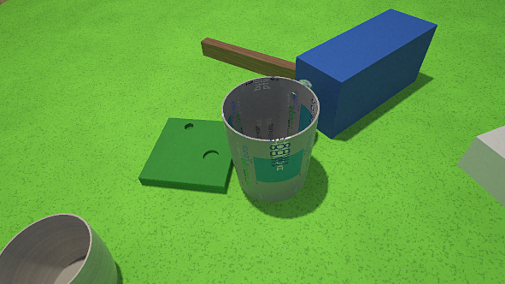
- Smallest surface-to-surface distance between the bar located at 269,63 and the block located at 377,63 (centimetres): 0.4
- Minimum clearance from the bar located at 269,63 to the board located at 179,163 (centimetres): 9.3
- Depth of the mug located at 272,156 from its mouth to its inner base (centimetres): 7.9
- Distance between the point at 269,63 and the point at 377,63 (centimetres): 13.2
